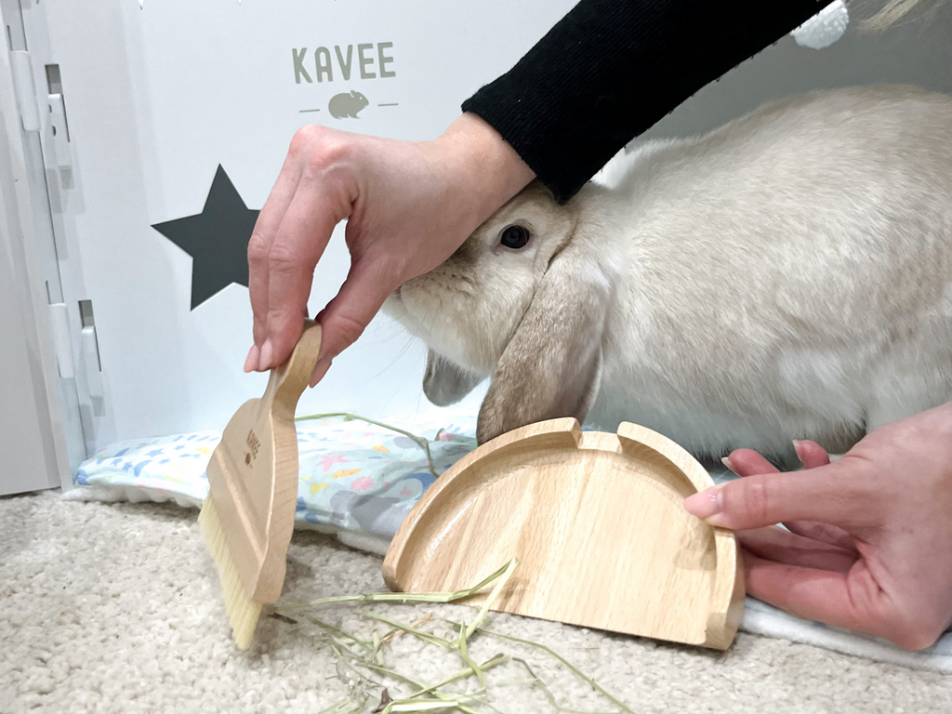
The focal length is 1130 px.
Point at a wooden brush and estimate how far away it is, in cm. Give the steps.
Location: (258, 492)
Edges: (238, 646), (310, 321)
Size in pixels = sqrt((310 - 238)^2 + (646 - 321)^2) = 333 px
True size ≈ 14.1 cm
Distance = focal length * true size / size in pixels = 1130 * 14.1 / 333 = 47.8 cm
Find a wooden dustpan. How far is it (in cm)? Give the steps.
Location: (580, 533)
Edges: (414, 508), (740, 561)
Size in pixels = sqrt((740 - 414)^2 + (561 - 508)^2) = 330 px
True size ≈ 14.4 cm
Distance = focal length * true size / size in pixels = 1130 * 14.4 / 330 = 49.3 cm
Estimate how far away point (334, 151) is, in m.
0.474
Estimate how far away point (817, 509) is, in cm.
45.2
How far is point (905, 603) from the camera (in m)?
0.444
